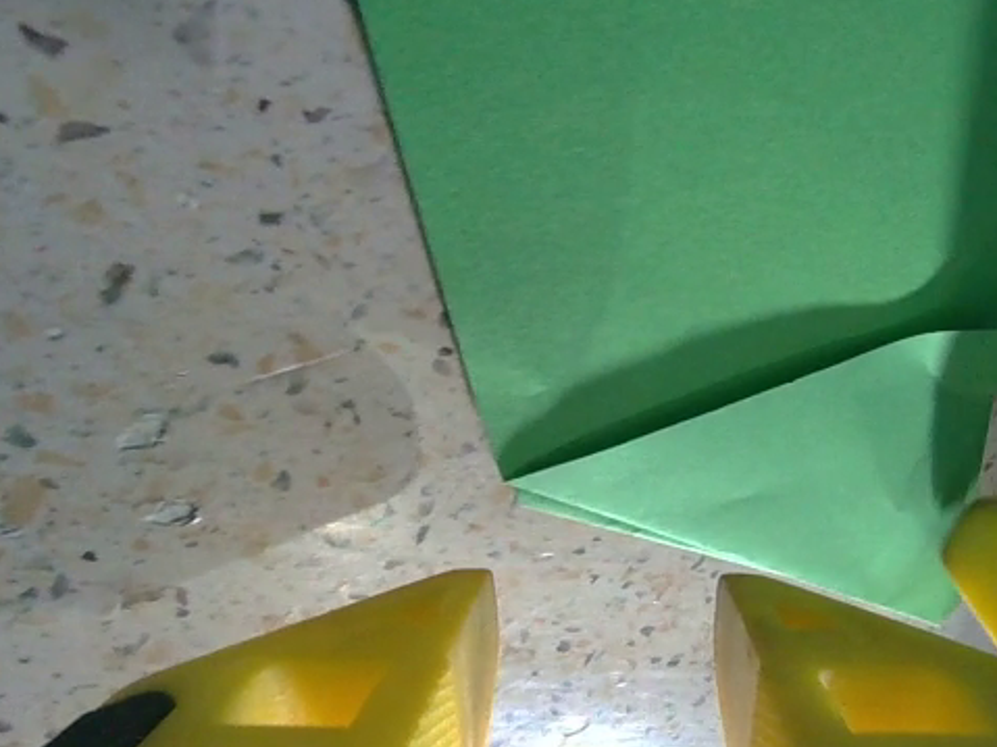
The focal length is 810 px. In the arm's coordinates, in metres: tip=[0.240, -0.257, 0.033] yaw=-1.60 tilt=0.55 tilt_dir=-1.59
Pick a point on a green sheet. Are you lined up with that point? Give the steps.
Green sheet: at (710, 69)
Going straight down, the gripper lands at: (515, 502)
Gap right in the image: about 0.029 m
Gap up in the image: about 0.055 m
Image right, in the arm's axes = (cos(yaw), sin(yaw)) = (cos(-1.60), sin(-1.60)) = (-0.029, -1.000)
Image up, in the arm's axes = (-sin(yaw), cos(yaw)) = (1.000, -0.029)
Move = gap right * image right + gap up * image up = 0.029 * (-0.029, -1.000) + 0.055 * (1.000, -0.029) = (0.054, -0.031) m
Goal = tip + move = (0.240, -0.257) + (0.054, -0.031) = (0.294, -0.288) m
Length of the move = sqrt(0.054^2 + (-0.031)^2) = 0.062 m
Lined up (within 0.02 m)? 0.062 >= 0.02, so no
